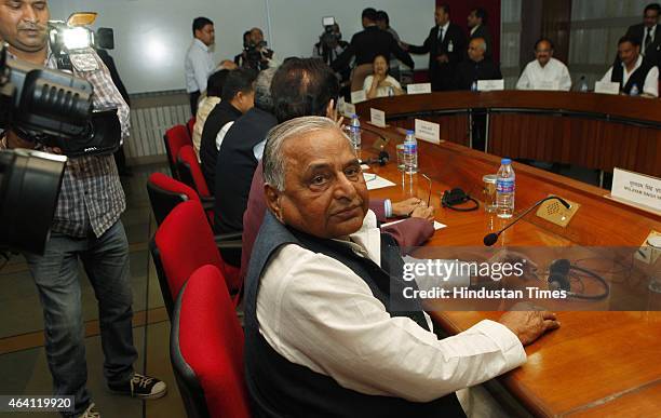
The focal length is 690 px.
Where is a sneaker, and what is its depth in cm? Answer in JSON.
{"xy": [140, 387], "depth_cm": 272.4}
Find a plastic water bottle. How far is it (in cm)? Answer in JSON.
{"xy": [504, 189], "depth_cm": 254.9}
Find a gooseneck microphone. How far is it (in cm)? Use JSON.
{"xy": [495, 234], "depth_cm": 224.4}
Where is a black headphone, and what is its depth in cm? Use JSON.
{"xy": [565, 284], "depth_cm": 196.4}
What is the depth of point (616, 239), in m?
2.156
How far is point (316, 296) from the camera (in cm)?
153.0
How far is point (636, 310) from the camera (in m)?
1.876
